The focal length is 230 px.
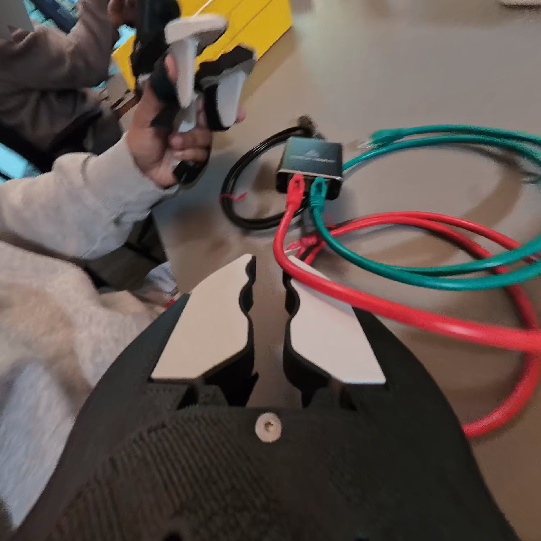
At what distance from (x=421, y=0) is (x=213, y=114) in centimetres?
34.1

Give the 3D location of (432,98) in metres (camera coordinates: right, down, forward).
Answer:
(0.167, -0.177, 0.233)

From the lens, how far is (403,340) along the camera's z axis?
0.154 m

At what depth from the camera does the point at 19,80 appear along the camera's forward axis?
2.292 ft

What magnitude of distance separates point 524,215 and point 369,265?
126 mm

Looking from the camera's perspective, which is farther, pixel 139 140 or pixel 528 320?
pixel 139 140

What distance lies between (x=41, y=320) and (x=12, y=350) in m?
0.050

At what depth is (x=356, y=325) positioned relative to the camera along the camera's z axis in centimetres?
8.2

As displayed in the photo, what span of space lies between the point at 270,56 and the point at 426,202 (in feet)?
1.391

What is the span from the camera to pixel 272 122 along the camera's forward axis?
32.1 cm

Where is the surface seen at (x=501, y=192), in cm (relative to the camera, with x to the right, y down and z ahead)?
(17.3, -5.8, 17.0)

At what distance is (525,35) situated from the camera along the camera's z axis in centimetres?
22.3

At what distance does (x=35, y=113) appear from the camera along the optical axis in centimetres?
80.2

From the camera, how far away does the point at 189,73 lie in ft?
0.650

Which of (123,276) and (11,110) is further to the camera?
(123,276)

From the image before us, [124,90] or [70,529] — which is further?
[124,90]

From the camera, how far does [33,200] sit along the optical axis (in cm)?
28.9
